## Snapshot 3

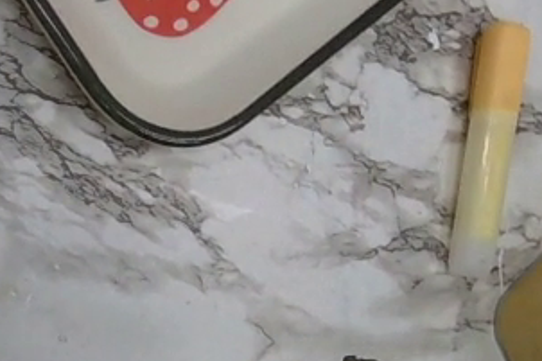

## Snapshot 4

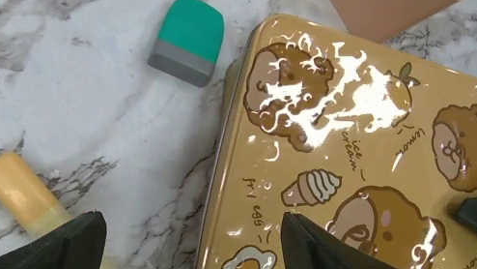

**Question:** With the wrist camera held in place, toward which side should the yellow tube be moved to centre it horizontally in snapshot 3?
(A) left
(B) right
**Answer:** A

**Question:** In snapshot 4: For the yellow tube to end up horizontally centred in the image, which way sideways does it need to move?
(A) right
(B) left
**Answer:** A

